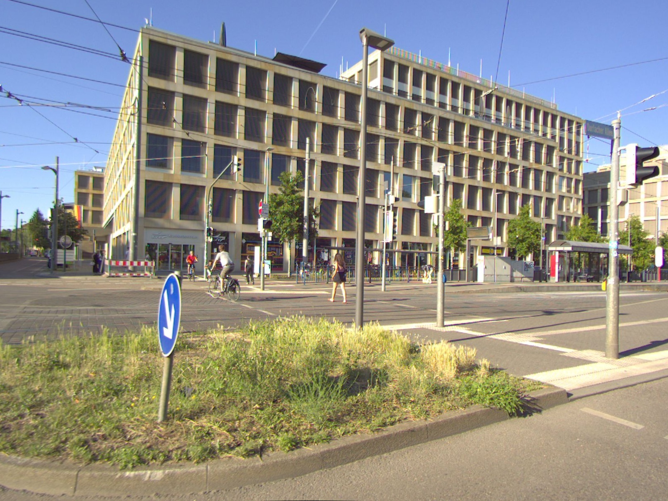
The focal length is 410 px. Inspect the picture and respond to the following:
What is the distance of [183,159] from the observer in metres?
35.0

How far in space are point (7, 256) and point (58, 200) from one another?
37.4 m

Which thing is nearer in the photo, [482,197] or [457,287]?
[457,287]

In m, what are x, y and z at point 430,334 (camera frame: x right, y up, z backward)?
(1.85, -1.55, -8.02)

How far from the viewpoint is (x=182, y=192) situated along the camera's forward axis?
34.8m

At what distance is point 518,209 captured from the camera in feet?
161

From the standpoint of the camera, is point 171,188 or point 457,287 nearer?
point 457,287

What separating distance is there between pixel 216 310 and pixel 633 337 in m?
9.21

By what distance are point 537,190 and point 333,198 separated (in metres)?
35.2

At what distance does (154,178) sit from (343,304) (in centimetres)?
2632

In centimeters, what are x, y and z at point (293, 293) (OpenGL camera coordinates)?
(-168, -169, -1669)

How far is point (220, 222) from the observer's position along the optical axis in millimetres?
36210

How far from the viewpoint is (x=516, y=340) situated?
300 inches

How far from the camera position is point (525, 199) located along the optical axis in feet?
198

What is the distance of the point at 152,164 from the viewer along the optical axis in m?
33.5

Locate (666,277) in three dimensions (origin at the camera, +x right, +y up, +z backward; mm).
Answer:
(27967, -2206, -36126)

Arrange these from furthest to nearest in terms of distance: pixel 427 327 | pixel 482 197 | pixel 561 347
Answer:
pixel 482 197
pixel 427 327
pixel 561 347

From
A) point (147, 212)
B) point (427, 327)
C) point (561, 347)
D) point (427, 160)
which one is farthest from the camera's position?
point (147, 212)

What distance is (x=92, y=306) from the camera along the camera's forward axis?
11230 millimetres

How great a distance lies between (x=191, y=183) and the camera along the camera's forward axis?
3521 cm

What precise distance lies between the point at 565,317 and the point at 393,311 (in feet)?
14.4

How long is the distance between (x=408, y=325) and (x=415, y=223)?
1602 inches

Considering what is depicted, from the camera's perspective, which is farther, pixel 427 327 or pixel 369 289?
pixel 369 289
